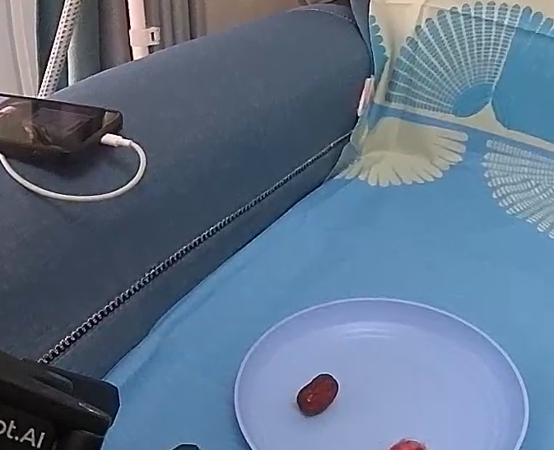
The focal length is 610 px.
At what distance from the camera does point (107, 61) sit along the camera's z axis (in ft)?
3.34

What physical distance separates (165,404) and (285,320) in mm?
110

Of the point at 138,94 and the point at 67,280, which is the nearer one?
the point at 67,280

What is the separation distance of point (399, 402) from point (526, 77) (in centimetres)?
45.9

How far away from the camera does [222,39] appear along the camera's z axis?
677 mm

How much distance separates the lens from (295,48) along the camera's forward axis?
68.9 centimetres

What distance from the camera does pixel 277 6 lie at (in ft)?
3.58

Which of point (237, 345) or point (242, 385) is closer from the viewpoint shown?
point (242, 385)

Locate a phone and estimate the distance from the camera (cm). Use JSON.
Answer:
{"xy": [25, 119], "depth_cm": 45.6}

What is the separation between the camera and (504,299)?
514 mm

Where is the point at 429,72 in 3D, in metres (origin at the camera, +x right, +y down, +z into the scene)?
(0.182, -0.193, 0.736)

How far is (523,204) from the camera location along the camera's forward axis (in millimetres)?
649

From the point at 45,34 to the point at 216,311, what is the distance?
0.75 m

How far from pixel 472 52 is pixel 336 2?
0.25 m

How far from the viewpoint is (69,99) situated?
20.34 inches

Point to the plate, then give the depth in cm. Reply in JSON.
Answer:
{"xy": [477, 368], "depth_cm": 42.2}

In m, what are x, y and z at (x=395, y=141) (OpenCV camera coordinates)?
(0.147, -0.108, 0.765)

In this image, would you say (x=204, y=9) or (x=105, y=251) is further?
(x=204, y=9)

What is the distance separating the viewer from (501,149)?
71.8 centimetres
